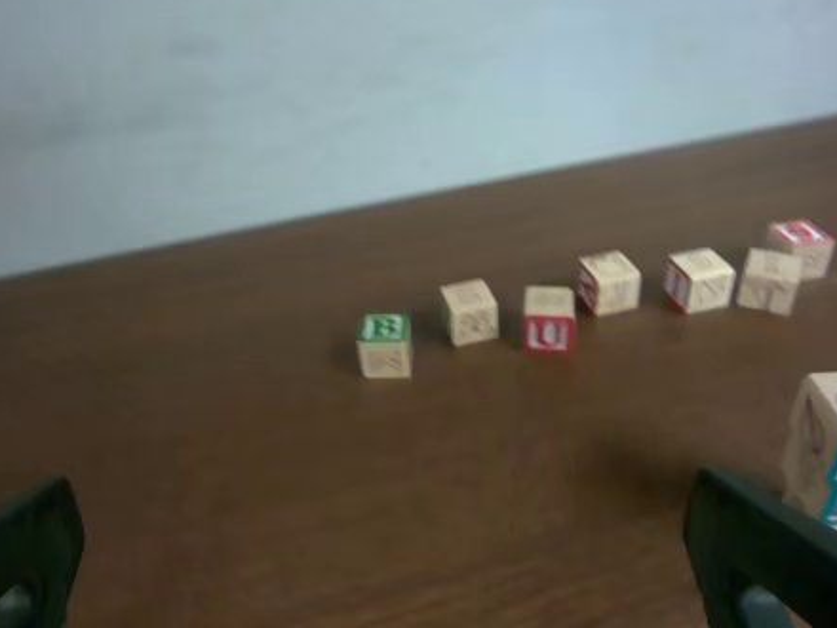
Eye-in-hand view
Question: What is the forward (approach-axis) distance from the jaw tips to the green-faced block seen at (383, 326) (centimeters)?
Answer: 27.4 cm.

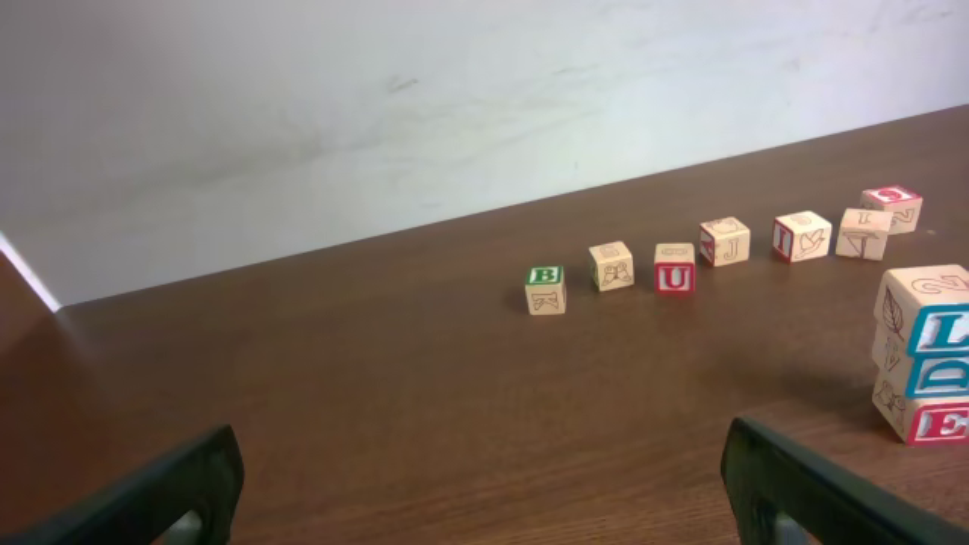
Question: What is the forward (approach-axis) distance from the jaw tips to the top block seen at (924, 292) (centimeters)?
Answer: 12.4 cm.

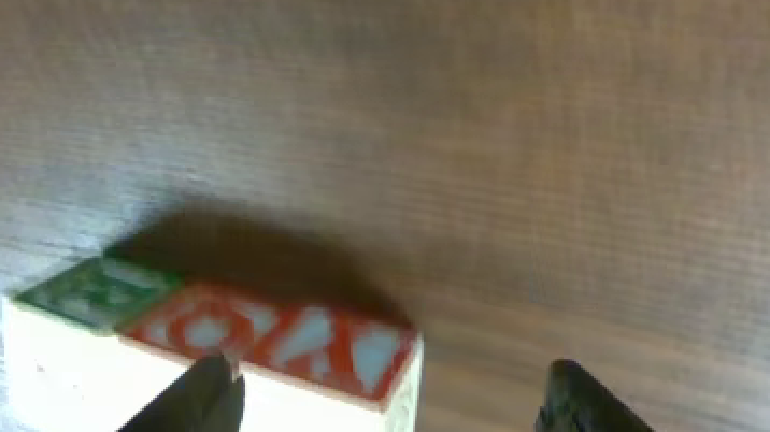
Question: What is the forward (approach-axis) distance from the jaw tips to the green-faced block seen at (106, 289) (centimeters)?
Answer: 6.2 cm.

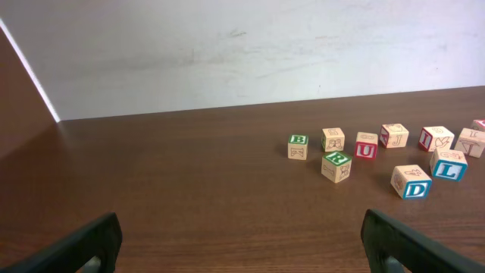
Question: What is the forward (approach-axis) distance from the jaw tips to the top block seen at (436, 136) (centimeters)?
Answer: 26.4 cm.

